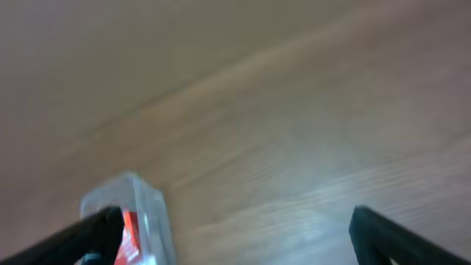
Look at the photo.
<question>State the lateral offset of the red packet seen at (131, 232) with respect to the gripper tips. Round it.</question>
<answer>18 centimetres to the left.</answer>
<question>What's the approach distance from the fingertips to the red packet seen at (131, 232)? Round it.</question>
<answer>Approx. 23 centimetres.</answer>
